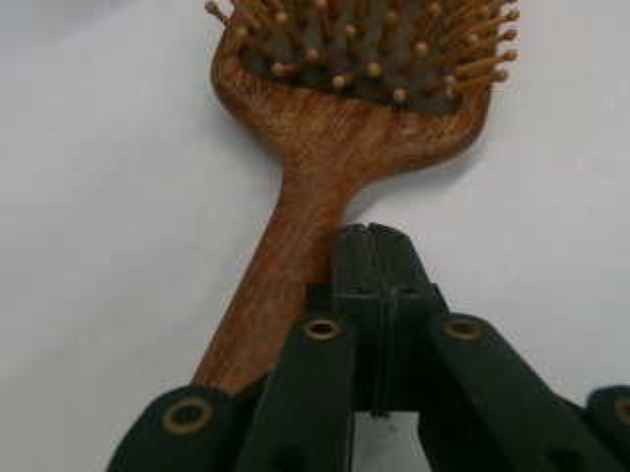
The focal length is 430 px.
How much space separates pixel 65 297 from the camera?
0.110m

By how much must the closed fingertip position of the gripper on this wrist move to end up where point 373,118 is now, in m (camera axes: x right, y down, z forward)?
(0.004, -0.040, 0.003)

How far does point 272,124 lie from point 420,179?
46mm

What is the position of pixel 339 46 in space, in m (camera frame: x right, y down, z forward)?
(0.007, -0.053, 0.119)

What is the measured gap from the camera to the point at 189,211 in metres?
0.122

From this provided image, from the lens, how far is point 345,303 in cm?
7.3

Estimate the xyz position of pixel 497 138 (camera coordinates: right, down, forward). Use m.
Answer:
(0.058, -0.031, 0.135)

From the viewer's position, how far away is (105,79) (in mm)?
141

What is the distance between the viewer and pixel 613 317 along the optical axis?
11.1 centimetres

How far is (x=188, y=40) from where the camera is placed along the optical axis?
150 millimetres

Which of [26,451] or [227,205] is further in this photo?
[227,205]

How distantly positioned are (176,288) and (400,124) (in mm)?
74

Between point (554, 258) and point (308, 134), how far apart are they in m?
0.077

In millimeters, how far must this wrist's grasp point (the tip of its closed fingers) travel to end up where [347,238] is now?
24

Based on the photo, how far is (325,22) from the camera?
0.117 metres

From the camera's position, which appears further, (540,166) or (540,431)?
(540,166)

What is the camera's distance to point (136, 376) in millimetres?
103

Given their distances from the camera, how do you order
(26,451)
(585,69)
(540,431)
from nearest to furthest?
(540,431) < (26,451) < (585,69)

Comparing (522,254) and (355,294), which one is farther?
(522,254)

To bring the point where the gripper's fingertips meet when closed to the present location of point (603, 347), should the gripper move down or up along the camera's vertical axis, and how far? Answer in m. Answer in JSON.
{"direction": "down", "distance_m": 0.021}

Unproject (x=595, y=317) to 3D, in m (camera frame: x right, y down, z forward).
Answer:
(0.074, 0.022, 0.111)

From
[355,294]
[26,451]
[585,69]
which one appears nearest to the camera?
[355,294]

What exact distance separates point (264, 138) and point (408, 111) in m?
0.040

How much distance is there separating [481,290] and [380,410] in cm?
5.4

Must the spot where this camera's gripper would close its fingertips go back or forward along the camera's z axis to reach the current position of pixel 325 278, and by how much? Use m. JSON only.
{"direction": "back", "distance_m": 0.023}

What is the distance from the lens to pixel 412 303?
0.072 metres

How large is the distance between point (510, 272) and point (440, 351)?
0.064 m
